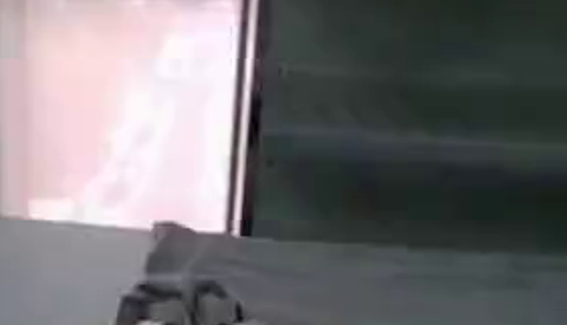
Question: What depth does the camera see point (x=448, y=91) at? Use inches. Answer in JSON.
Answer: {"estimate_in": 54.7}

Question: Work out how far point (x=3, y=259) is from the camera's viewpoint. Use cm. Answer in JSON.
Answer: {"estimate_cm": 47.3}

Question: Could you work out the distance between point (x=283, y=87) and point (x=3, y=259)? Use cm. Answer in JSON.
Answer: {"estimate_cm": 90.0}

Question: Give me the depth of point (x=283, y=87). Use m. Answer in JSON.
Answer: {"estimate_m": 1.321}

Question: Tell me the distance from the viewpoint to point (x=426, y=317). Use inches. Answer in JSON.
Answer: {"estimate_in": 18.8}

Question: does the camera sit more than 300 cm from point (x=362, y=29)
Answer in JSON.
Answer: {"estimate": false}

